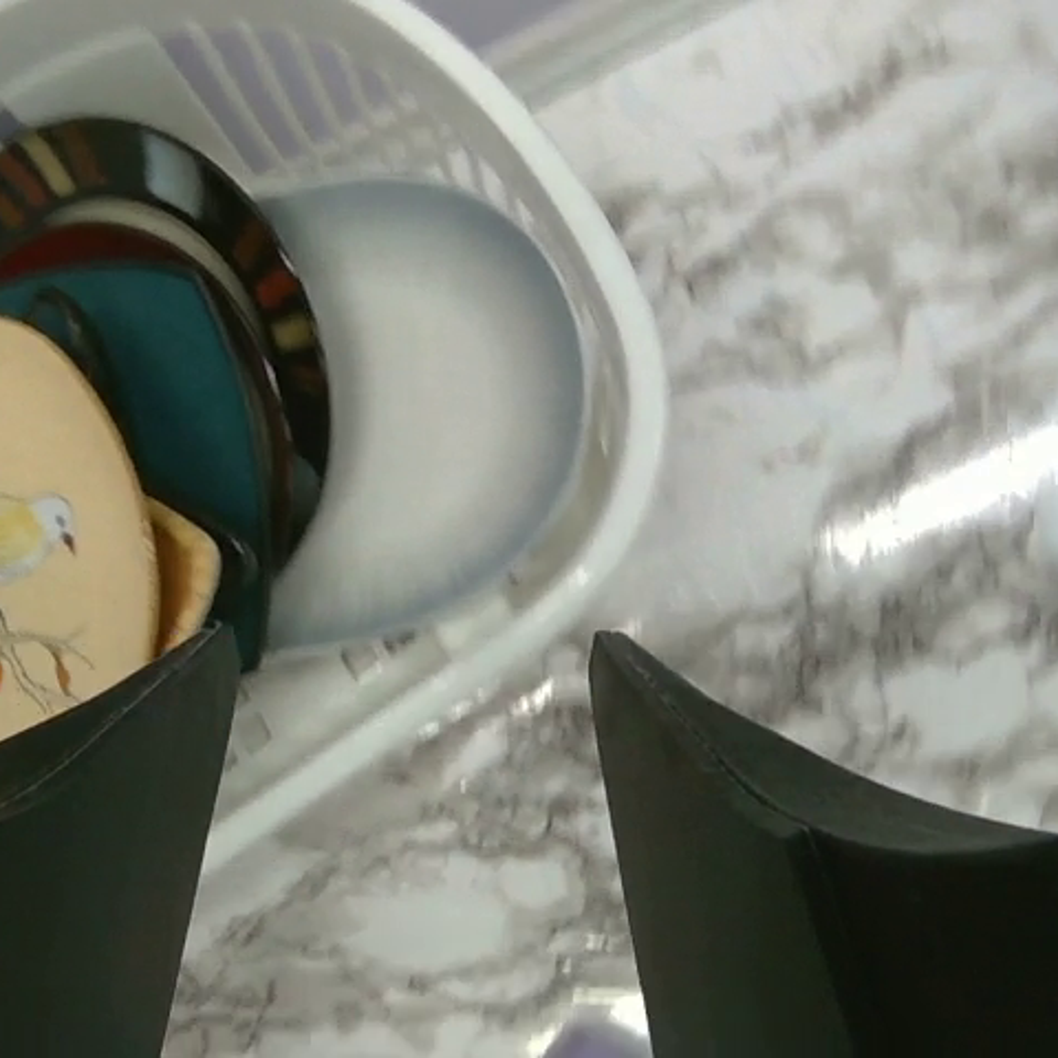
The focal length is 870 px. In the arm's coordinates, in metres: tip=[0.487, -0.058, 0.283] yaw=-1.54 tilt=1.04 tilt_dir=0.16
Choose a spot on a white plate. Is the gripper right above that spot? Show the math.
White plate: at (455, 362)
Where the gripper would land: (509, 657)
Gap right in the picture ≈ -0.033 m
Gap up in the picture ≈ 0.121 m
Picture right, in the arm's axes = (cos(yaw), sin(yaw)) = (cos(-1.54), sin(-1.54)) = (0.031, -1.000)
Picture up, in the arm's axes = (-sin(yaw), cos(yaw)) = (1.000, 0.031)
Move = gap right × picture right + gap up × picture up = -0.033 × (0.031, -1.000) + 0.121 × (1.000, 0.031) = (0.120, 0.037) m
New position = tip + move = (0.487, -0.058) + (0.120, 0.037) = (0.607, -0.021) m
Length of the move = √(0.120² + 0.037²) = 0.126 m
Lined up (within 0.02 m)? 0.126 ≥ 0.02, so no
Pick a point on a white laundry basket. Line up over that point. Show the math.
White laundry basket: at (289, 89)
Where the gripper would land: (509, 657)
Gap right in the picture ≈ -0.090 m
Gap up in the picture ≈ 0.225 m
Picture right, in the arm's axes = (cos(yaw), sin(yaw)) = (cos(-1.54), sin(-1.54)) = (0.031, -1.000)
Picture up, in the arm's axes = (-sin(yaw), cos(yaw)) = (1.000, 0.031)
Move = gap right × picture right + gap up × picture up = -0.090 × (0.031, -1.000) + 0.225 × (1.000, 0.031) = (0.222, 0.097) m
New position = tip + move = (0.487, -0.058) + (0.222, 0.097) = (0.709, 0.039) m
Length of the move = √(0.222² + 0.097²) = 0.242 m
Lined up to begin with (within 0.02 m)? 0.242 ≥ 0.02, so no
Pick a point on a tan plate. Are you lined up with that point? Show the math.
Tan plate: at (190, 563)
Where the gripper would land: (509, 657)
Gap right in the picture ≈ -0.116 m
Gap up in the picture ≈ 0.035 m
Picture right, in the arm's axes = (cos(yaw), sin(yaw)) = (cos(-1.54), sin(-1.54)) = (0.031, -1.000)
Picture up, in the arm's axes = (-sin(yaw), cos(yaw)) = (1.000, 0.031)
Move = gap right × picture right + gap up × picture up = -0.116 × (0.031, -1.000) + 0.035 × (1.000, 0.031) = (0.031, 0.117) m
New position = tip + move = (0.487, -0.058) + (0.031, 0.117) = (0.518, 0.059) m
Length of the move = √(0.031² + 0.117²) = 0.121 m
Lined up (within 0.02 m)? 0.121 ≥ 0.02, so no
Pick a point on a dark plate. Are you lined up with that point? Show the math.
Dark plate: at (73, 164)
Where the gripper would land: (509, 657)
Gap right in the picture ≈ -0.189 m
Gap up in the picture ≈ 0.209 m
Picture right, in the arm's axes = (cos(yaw), sin(yaw)) = (cos(-1.54), sin(-1.54)) = (0.031, -1.000)
Picture up, in the arm's axes = (-sin(yaw), cos(yaw)) = (1.000, 0.031)
Move = gap right × picture right + gap up × picture up = -0.189 × (0.031, -1.000) + 0.209 × (1.000, 0.031) = (0.203, 0.195) m
New position = tip + move = (0.487, -0.058) + (0.203, 0.195) = (0.690, 0.137) m
Length of the move = √(0.203² + 0.195²) = 0.281 m
Lined up (within 0.02 m)? 0.281 ≥ 0.02, so no
